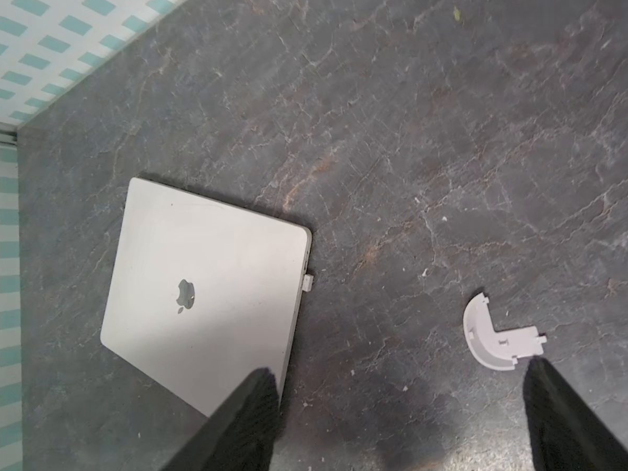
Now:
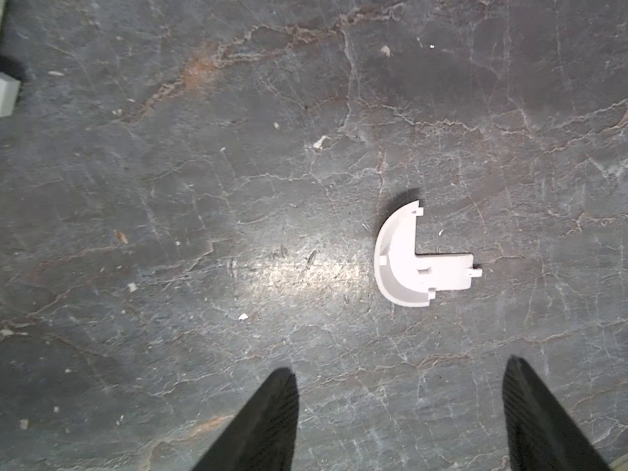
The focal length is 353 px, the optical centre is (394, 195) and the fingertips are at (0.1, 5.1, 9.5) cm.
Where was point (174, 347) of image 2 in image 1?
[373, 413]
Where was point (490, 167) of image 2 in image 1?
[523, 263]
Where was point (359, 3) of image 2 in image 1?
[427, 203]
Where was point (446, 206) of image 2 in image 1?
[504, 294]
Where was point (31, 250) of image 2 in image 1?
[314, 355]
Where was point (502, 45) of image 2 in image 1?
[502, 195]
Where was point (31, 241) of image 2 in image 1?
[315, 350]
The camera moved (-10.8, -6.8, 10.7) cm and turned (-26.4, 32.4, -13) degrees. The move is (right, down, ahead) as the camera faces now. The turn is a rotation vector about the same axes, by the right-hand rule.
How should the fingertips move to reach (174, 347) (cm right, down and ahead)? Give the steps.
Same point in image 1: (373, 413)
Lens distortion: small, but non-square pixels can throw off triangulation
Depth by eye ≈ 18.3 cm
Right of the camera ≈ -11.4 cm
Down from the camera ≈ 7.4 cm
From the fingertips = (right, down, depth) - fingertips = (-11.4, 7.4, 18.3) - (0.1, 5.1, 9.5) = (-11.5, 2.3, 8.8) cm
Would closing now pinch that exact spot? no
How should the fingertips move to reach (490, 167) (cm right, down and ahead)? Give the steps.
Same point in image 1: (523, 263)
Lens distortion: small
With the camera's turn undone = (523, 263) rotated by (26.4, -32.4, 13) degrees = (316, 98)
Disparity in x = 316 - 490 = -174 px
Pixels from centre = 316 - 394 = -78 px
Depth = (focal length · move right - pixels from centre · move ahead) / disparity = (353 · (-10.8) - (-78) · 10.7) / (-174) = (-3812.4 - (-834.6)) / (-174) = -2977.8 / (-174) = 17.1 cm
Right of the camera = (x - centre x) · depth / focal length = (490 - 394) · 17.1 / 353 = 4.7 cm
Down from the camera = (y - centre y) · depth / focal length = (167 - 195) · 17.1 / 353 = -1.4 cm
From the fingertips = (right, down, depth) - fingertips = (4.7, -1.4, 17.1) - (0.1, 5.1, 9.5) = (4.6, -6.5, 7.6) cm
Would closing now pinch that exact spot? no
